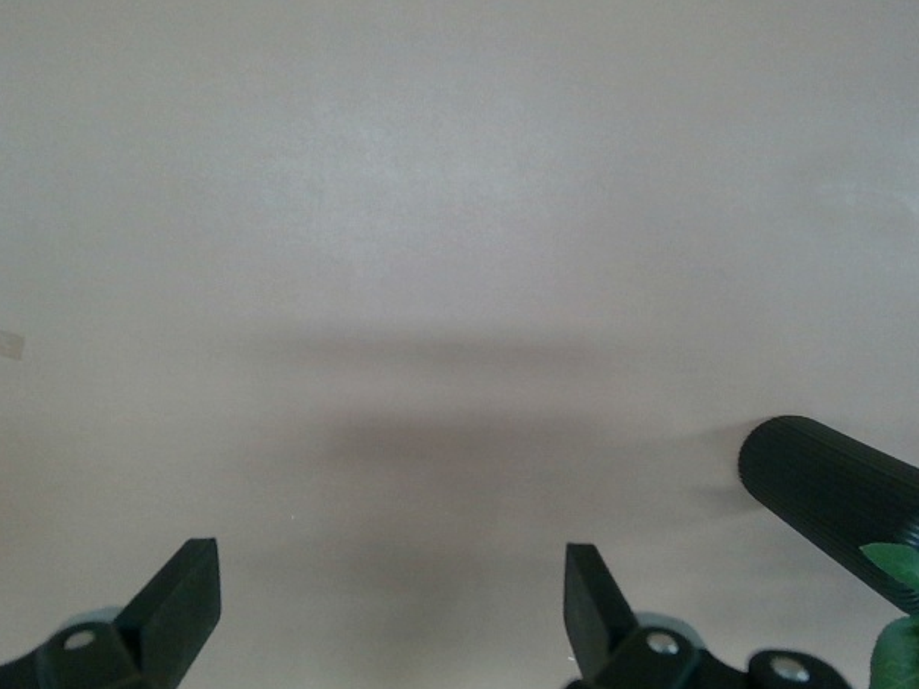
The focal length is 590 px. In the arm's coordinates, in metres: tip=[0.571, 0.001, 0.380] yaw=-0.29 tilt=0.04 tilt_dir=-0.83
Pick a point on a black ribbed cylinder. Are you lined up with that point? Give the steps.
Black ribbed cylinder: at (839, 490)
Going straight down, the gripper lands at: (407, 349)
Offset right in the picture: about 0.334 m
Offset up in the picture: about -0.099 m
Picture right, in the arm's axes = (cos(yaw), sin(yaw)) = (cos(-0.29), sin(-0.29)) = (0.958, -0.286)
Picture up, in the arm's axes = (-sin(yaw), cos(yaw)) = (0.286, 0.958)
Move = offset right * picture right + offset up * picture up = 0.334 * (0.958, -0.286) + (-0.099) * (0.286, 0.958) = (0.292, -0.190) m
Target = tip + move = (0.571, 0.001) + (0.292, -0.190) = (0.863, -0.189) m
Length of the move = sqrt(0.292^2 + (-0.190)^2) = 0.348 m
Lined up (within 0.02 m)? 0.348 >= 0.02, so no
